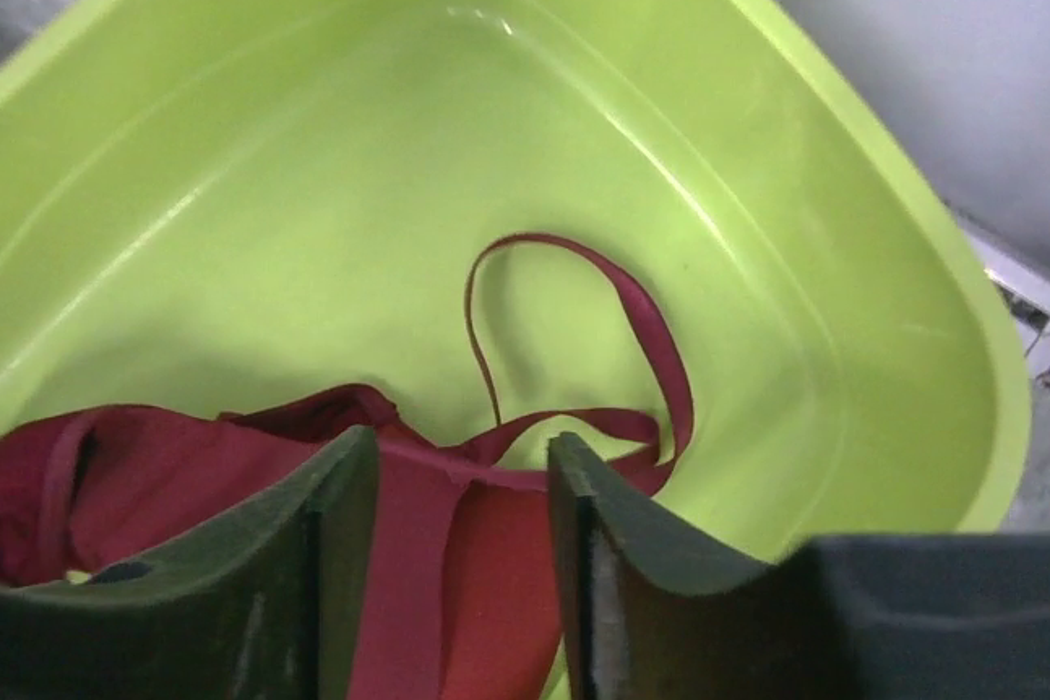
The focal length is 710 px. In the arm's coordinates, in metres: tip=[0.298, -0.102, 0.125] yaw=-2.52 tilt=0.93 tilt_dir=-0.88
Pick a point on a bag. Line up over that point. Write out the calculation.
Bag: at (101, 479)
Going straight down, the gripper lands at: (505, 430)
Error right in the picture: about -0.137 m
Error up in the picture: about -0.016 m
Picture right, in the arm's axes = (cos(yaw), sin(yaw)) = (cos(-2.52), sin(-2.52)) = (-0.813, -0.582)
Picture up, in the arm's axes = (-sin(yaw), cos(yaw)) = (0.582, -0.813)
Move = error right * picture right + error up * picture up = -0.137 * (-0.813, -0.582) + (-0.016) * (0.582, -0.813) = (0.102, 0.093) m
New position = tip + move = (0.298, -0.102) + (0.102, 0.093) = (0.400, -0.009) m
Distance to move = sqrt(0.102^2 + 0.093^2) = 0.138 m
Lined up before moving (within 0.02 m)? 0.138 >= 0.02, so no
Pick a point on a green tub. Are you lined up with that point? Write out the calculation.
Green tub: at (177, 231)
Going straight down, the gripper lands at: (505, 430)
Error right in the picture: about -0.130 m
Error up in the picture: about 0.077 m
Picture right, in the arm's axes = (cos(yaw), sin(yaw)) = (cos(-2.52), sin(-2.52)) = (-0.813, -0.582)
Picture up, in the arm's axes = (-sin(yaw), cos(yaw)) = (0.582, -0.813)
Move = error right * picture right + error up * picture up = -0.130 * (-0.813, -0.582) + 0.077 * (0.582, -0.813) = (0.151, 0.013) m
New position = tip + move = (0.298, -0.102) + (0.151, 0.013) = (0.449, -0.089) m
Distance to move = sqrt(0.151^2 + 0.013^2) = 0.152 m
Lined up (within 0.02 m)? 0.152 >= 0.02, so no
